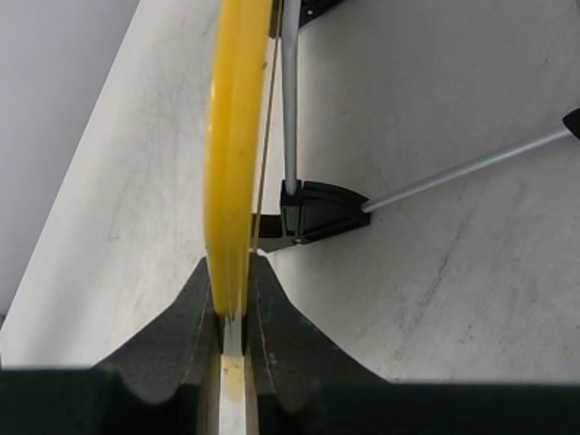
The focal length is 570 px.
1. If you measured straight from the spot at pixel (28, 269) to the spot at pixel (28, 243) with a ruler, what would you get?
It's about 6.2 cm.
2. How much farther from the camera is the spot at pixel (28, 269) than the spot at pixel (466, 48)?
About 47.4 cm further away.
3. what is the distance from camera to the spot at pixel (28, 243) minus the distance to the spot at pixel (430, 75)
Close to 50.9 cm.
